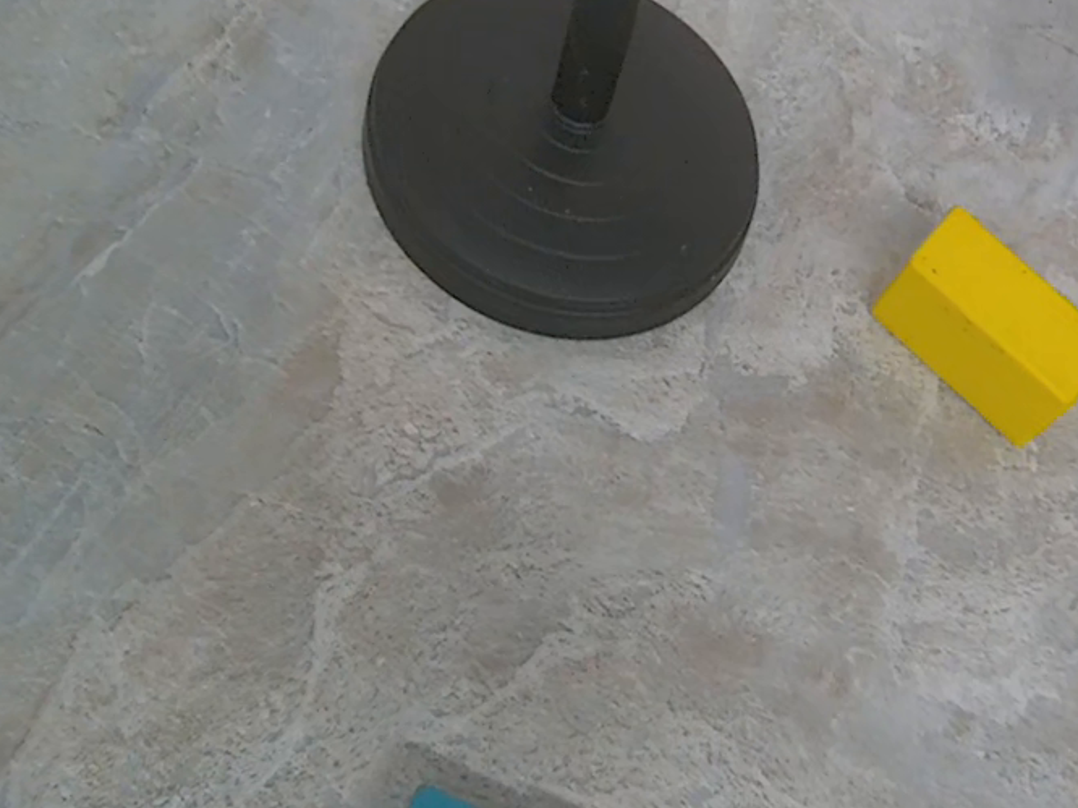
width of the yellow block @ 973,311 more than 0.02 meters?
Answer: yes
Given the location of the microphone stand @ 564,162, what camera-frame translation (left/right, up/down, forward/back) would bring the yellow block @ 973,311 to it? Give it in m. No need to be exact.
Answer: 0.11 left, 0.04 up, 0.00 back
